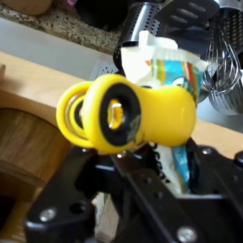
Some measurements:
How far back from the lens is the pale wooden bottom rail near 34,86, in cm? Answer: ~23.0 centimeters
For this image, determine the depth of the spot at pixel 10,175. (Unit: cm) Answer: ~22.9 centimeters
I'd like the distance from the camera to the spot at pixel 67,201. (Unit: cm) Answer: ~9.1 centimeters
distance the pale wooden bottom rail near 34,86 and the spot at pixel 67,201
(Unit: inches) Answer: ~6.4 inches
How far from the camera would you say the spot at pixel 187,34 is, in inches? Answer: ~17.5 inches
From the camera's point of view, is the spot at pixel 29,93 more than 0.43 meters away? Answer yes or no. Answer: no
